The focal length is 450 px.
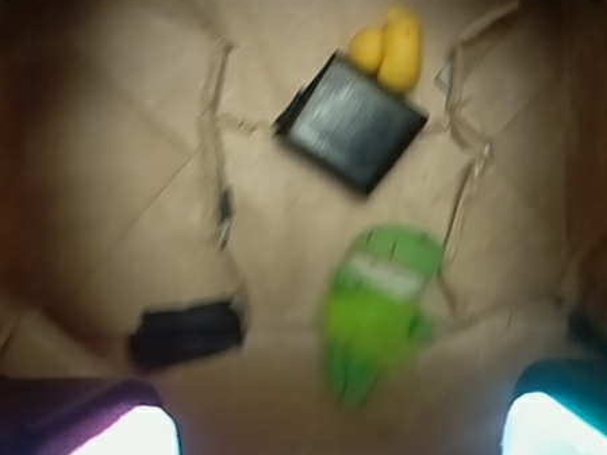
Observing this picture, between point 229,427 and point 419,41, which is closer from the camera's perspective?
point 419,41

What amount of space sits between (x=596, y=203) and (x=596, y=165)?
0.017 m

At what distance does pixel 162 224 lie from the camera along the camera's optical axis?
200 millimetres

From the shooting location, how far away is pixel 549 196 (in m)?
0.195

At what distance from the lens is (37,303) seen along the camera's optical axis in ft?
0.669

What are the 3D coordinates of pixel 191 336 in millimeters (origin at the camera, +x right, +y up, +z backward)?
(-52, -50, -204)

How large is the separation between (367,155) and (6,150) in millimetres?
157

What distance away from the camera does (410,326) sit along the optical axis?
17.5cm

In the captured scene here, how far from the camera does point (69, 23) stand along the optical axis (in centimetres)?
19.3

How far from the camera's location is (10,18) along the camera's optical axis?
0.628ft

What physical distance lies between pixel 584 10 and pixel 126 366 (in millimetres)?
257

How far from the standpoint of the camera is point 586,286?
183 mm

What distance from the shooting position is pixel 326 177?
198 millimetres

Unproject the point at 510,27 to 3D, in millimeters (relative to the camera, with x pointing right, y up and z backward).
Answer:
(90, 88, -189)

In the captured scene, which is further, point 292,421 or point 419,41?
point 292,421

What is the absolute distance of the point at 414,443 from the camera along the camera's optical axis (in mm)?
206

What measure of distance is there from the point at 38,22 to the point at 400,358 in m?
0.211

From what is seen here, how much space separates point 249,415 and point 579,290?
0.526 ft

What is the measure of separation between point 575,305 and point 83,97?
234mm

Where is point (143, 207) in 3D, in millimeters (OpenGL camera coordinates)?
(-71, 9, -199)
